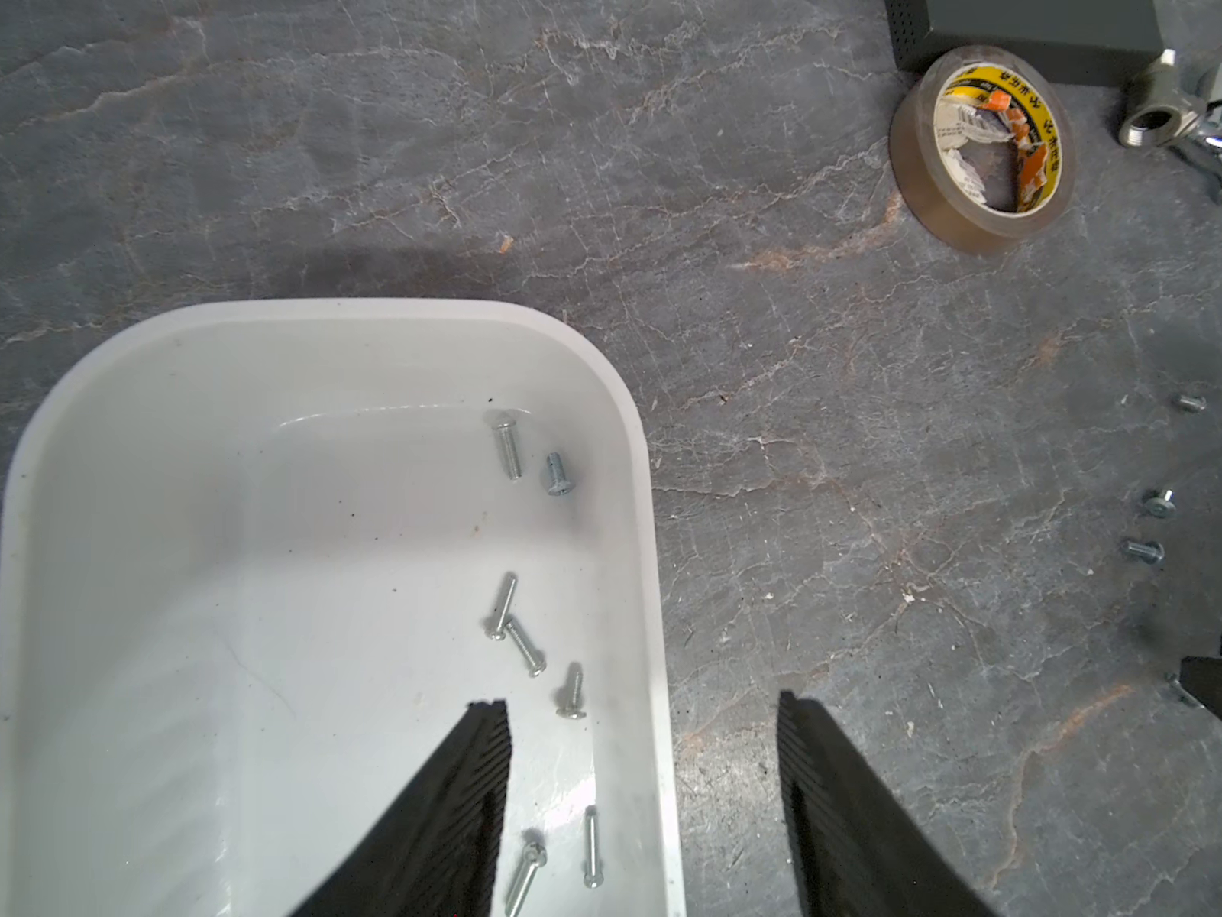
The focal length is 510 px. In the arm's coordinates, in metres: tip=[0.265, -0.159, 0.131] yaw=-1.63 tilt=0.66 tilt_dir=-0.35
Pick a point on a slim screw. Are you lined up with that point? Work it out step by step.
Slim screw: at (570, 711)
Where the gripper would land, going straight down: (574, 629)
Offset right in the image ≈ -0.001 m
Offset up in the image ≈ -0.028 m
Image right, in the arm's axes = (cos(yaw), sin(yaw)) = (cos(-1.63), sin(-1.63)) = (-0.059, -0.998)
Image up, in the arm's axes = (-sin(yaw), cos(yaw)) = (0.998, -0.059)
Move = offset right · image right + offset up · image up = -0.001 · (-0.059, -0.998) + (-0.028) · (0.998, -0.059) = (-0.028, 0.003) m
Target = tip + move = (0.265, -0.159) + (-0.028, 0.003) = (0.237, -0.156) m
Length of the move = √((-0.028)² + 0.003²) = 0.028 m
Lined up (within 0.02 m)? 0.028 ≥ 0.02, so no
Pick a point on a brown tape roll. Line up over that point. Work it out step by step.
Brown tape roll: at (977, 71)
Where the gripper would land, going straight down: (574, 629)
Offset right in the image ≈ 0.207 m
Offset up in the image ≈ 0.260 m
Image right, in the arm's axes = (cos(yaw), sin(yaw)) = (cos(-1.63), sin(-1.63)) = (-0.059, -0.998)
Image up, in the arm's axes = (-sin(yaw), cos(yaw)) = (0.998, -0.059)
Move = offset right · image right + offset up · image up = 0.207 · (-0.059, -0.998) + 0.260 · (0.998, -0.059) = (0.247, -0.222) m
Target = tip + move = (0.265, -0.159) + (0.247, -0.222) = (0.512, -0.381) m
Length of the move = √(0.247² + (-0.222)²) = 0.332 m
Lined up to begin with (within 0.02 m)? 0.332 ≥ 0.02, so no
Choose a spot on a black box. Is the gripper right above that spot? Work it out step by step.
Black box: at (1089, 43)
Where the gripper would land, going straight down: (574, 629)
Offset right in the image ≈ 0.274 m
Offset up in the image ≈ 0.281 m
Image right, in the arm's axes = (cos(yaw), sin(yaw)) = (cos(-1.63), sin(-1.63)) = (-0.059, -0.998)
Image up, in the arm's axes = (-sin(yaw), cos(yaw)) = (0.998, -0.059)
Move = offset right · image right + offset up · image up = 0.274 · (-0.059, -0.998) + 0.281 · (0.998, -0.059) = (0.264, -0.290) m
Target = tip + move = (0.265, -0.159) + (0.264, -0.290) = (0.529, -0.449) m
Length of the move = √(0.264² + (-0.290)²) = 0.392 m
Lined up (within 0.02 m)? 0.392 ≥ 0.02, so no
